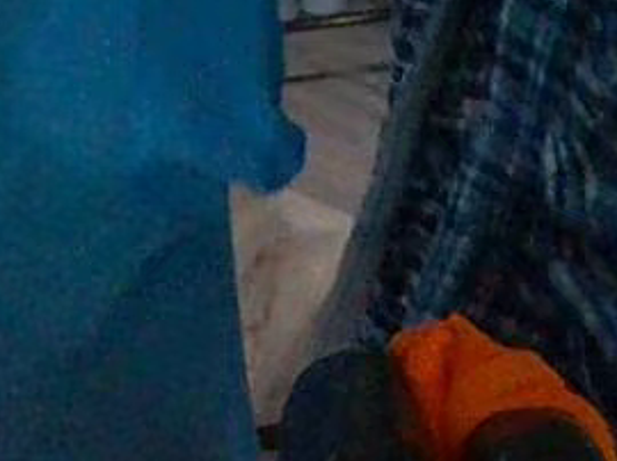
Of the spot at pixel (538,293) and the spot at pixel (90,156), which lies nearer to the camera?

Between the spot at pixel (538,293) and the spot at pixel (90,156), the one that comes first in depth is the spot at pixel (538,293).

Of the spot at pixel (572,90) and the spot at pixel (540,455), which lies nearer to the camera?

Between the spot at pixel (572,90) and the spot at pixel (540,455), the one that comes first in depth is the spot at pixel (540,455).

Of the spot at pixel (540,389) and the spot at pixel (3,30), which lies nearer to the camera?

Between the spot at pixel (540,389) and the spot at pixel (3,30), the one that comes first in depth is the spot at pixel (540,389).

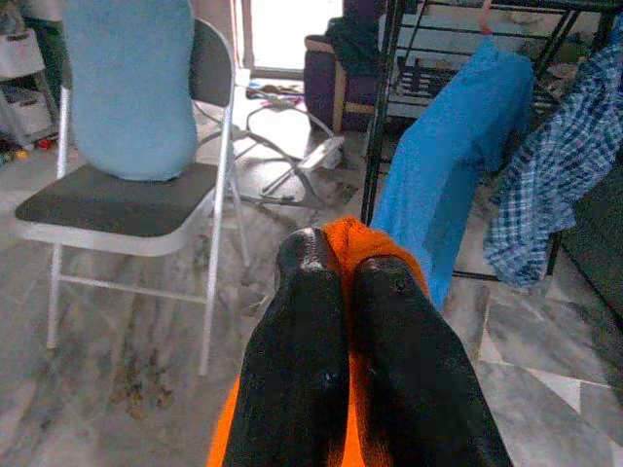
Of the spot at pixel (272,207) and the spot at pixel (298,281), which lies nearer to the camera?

Between the spot at pixel (272,207) and the spot at pixel (298,281), the one that comes first in depth is the spot at pixel (298,281).

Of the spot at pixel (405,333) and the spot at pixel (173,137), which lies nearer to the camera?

Between the spot at pixel (405,333) and the spot at pixel (173,137), the one that comes first in depth is the spot at pixel (405,333).

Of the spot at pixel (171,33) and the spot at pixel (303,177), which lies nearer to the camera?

Between the spot at pixel (171,33) and the spot at pixel (303,177), the one that comes first in depth is the spot at pixel (171,33).

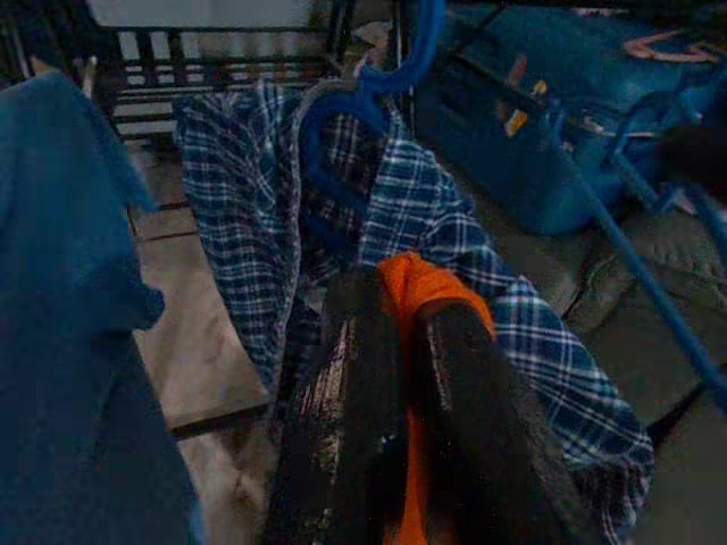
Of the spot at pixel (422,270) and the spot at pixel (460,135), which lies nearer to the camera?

Between the spot at pixel (422,270) and the spot at pixel (460,135), the one that comes first in depth is the spot at pixel (422,270).

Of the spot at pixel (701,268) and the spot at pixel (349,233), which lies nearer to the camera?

Between the spot at pixel (701,268) and the spot at pixel (349,233), the one that comes first in depth is the spot at pixel (349,233).

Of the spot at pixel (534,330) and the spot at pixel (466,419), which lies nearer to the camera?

Between the spot at pixel (534,330) and the spot at pixel (466,419), the one that comes first in depth is the spot at pixel (466,419).

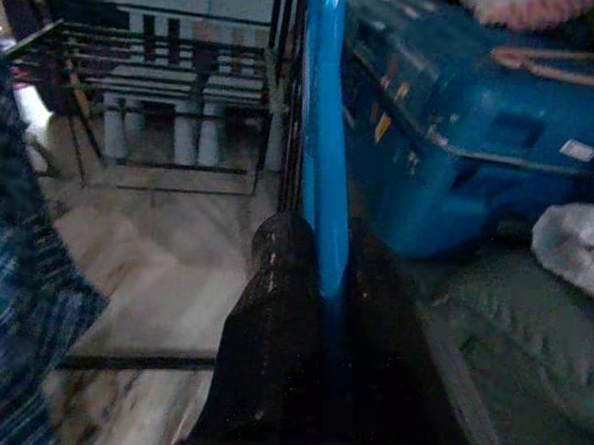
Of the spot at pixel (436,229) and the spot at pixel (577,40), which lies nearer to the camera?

Between the spot at pixel (436,229) and the spot at pixel (577,40), the one that comes first in depth is the spot at pixel (436,229).

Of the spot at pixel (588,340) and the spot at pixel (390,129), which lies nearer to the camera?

Between the spot at pixel (588,340) and the spot at pixel (390,129), the one that comes first in depth is the spot at pixel (588,340).

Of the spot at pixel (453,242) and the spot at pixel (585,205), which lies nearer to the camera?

Between the spot at pixel (453,242) and the spot at pixel (585,205), the one that comes first in depth is the spot at pixel (585,205).

